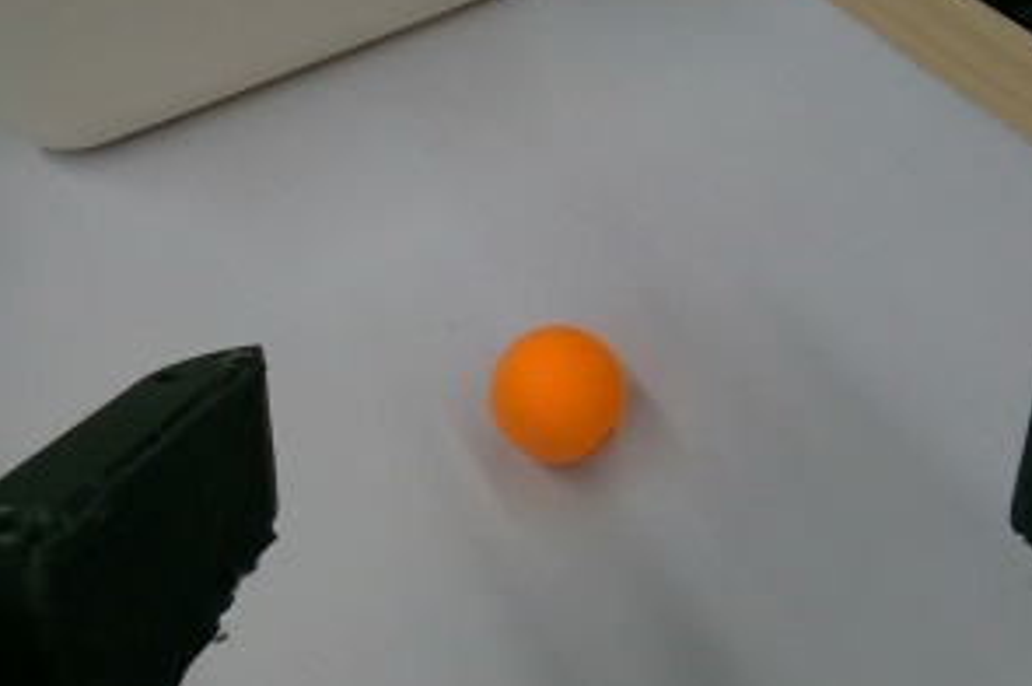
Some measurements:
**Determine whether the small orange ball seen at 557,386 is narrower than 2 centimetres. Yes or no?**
No.

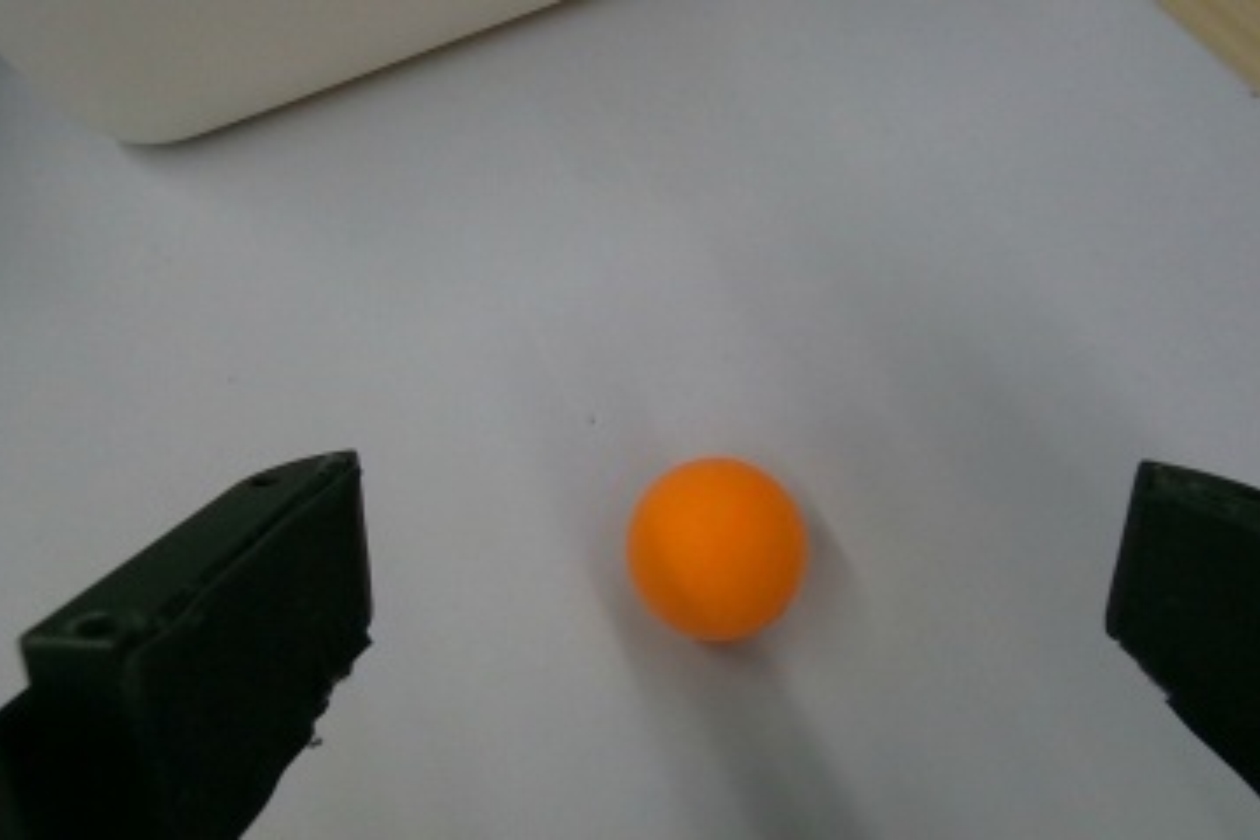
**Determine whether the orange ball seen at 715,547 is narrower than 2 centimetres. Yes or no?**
No.

